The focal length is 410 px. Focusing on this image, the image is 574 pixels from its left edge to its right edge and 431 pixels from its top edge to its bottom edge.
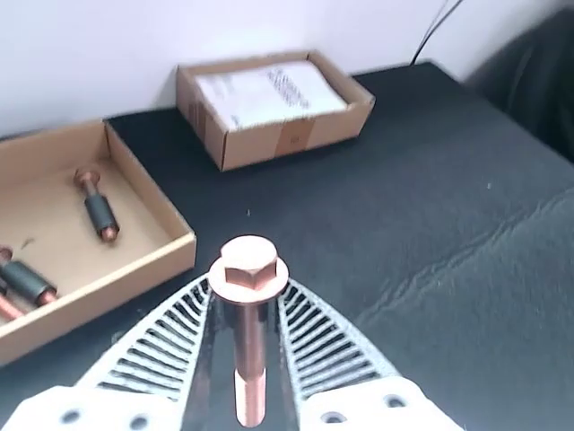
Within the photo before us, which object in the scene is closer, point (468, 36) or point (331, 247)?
point (331, 247)

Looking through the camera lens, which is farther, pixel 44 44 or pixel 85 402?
pixel 44 44

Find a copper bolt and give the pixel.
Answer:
(247, 340)

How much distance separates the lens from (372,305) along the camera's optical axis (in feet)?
1.08

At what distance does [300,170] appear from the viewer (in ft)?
1.35

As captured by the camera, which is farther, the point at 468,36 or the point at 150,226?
the point at 468,36

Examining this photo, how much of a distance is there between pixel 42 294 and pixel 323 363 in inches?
8.80

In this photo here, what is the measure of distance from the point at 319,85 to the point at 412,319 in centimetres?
25.8

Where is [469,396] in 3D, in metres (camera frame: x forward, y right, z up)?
(0.297, 0.138, -0.135)

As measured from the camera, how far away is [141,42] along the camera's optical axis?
35.8cm

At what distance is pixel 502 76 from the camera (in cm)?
82.4

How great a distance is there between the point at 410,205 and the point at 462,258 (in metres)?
0.07

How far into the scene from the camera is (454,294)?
35.7cm

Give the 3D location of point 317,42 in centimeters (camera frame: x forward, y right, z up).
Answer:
(48.3, 4.6, 19.9)

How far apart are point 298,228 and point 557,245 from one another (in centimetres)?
28.4

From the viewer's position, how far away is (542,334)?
34.9 cm

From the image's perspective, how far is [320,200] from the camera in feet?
1.29

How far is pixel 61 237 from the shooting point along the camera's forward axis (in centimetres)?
29.2
